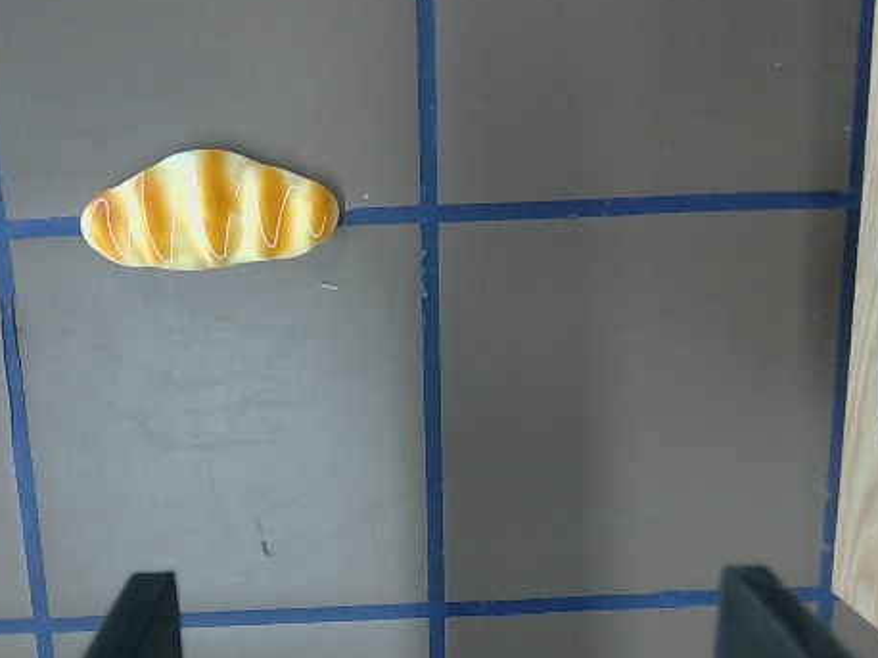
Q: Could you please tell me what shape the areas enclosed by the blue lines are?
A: The areas enclosed by the blue lines are roughly rectangular.
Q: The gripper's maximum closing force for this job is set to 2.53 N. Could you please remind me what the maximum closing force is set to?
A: 2.53 N
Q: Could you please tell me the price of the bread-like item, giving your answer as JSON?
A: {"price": null, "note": "The price can't be told from the photo."}
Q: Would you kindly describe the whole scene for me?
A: A bread-like item with golden-brown stripes and thin white zigzag lines lies on a grey surface marked with a grid of blue lines. A strip of light wood runs along the right edge, and two blurry dark gripper tips show at the bottom.
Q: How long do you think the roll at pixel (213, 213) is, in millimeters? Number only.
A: 135
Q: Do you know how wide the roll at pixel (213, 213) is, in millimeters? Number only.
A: 61
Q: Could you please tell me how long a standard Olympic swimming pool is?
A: A standard Olympic swimming pool is 50 metres long.
